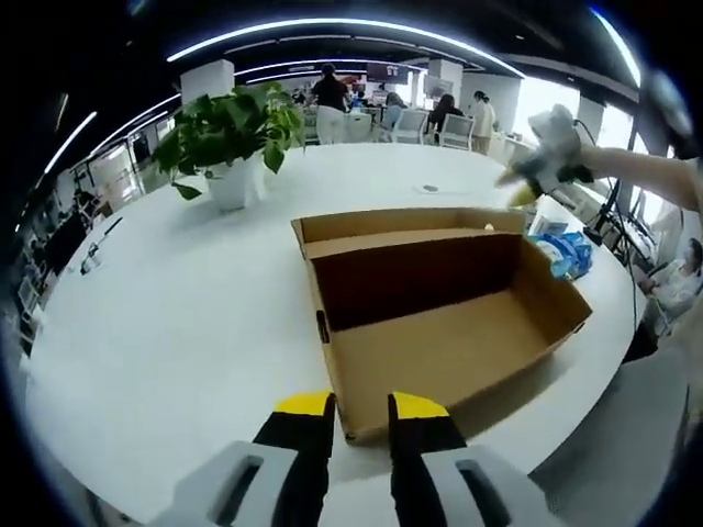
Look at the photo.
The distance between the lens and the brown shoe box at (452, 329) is 26 cm.
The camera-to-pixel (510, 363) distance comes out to 22 cm.
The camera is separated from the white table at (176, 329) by 24 cm.
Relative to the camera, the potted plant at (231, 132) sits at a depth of 30 cm.
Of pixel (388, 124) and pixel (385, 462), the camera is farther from pixel (388, 124).
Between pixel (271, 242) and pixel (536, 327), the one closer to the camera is pixel (536, 327).
